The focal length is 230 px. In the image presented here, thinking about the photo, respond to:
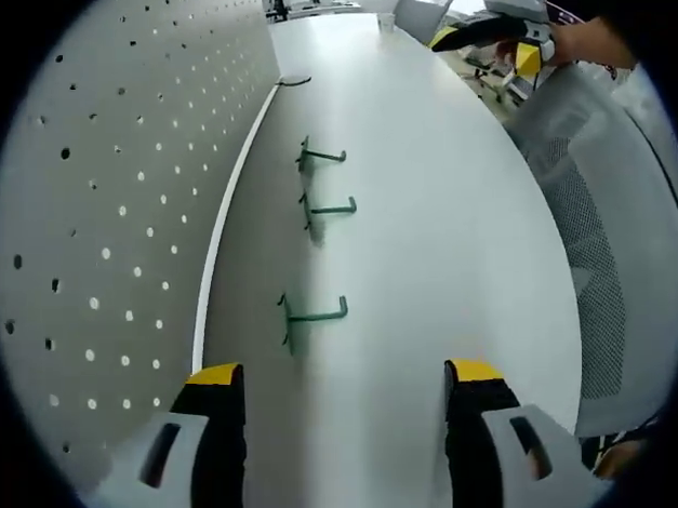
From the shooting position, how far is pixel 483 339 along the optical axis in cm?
13.6

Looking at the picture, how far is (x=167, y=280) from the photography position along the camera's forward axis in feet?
0.391

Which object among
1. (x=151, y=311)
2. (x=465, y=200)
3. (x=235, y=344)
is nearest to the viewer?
(x=151, y=311)

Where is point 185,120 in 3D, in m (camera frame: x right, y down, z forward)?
(-0.116, -0.101, 0.121)

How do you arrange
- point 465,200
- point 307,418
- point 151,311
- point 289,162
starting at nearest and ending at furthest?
point 151,311, point 307,418, point 465,200, point 289,162

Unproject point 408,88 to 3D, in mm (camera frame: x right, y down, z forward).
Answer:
(108, -265, 281)

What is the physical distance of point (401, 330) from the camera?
14.6 centimetres

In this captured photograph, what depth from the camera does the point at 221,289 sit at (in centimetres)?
16.7

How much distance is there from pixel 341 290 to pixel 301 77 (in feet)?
1.279

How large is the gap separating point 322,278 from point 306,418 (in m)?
0.103

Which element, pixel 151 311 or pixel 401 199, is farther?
pixel 401 199

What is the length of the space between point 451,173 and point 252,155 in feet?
0.706

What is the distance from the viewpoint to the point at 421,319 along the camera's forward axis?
147mm

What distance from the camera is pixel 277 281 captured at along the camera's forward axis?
16.7 cm

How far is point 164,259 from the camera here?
118 millimetres

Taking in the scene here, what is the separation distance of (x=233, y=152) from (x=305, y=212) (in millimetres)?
110

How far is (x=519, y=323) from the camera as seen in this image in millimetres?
136

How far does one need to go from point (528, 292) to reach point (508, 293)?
25 millimetres

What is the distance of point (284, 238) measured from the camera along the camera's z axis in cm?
18.1

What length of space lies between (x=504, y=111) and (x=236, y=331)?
2.527 metres

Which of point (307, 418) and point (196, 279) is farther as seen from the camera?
point (196, 279)

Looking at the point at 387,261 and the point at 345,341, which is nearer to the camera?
the point at 345,341

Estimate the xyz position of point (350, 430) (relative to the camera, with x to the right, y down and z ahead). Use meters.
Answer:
(0.007, 0.118, 0.119)
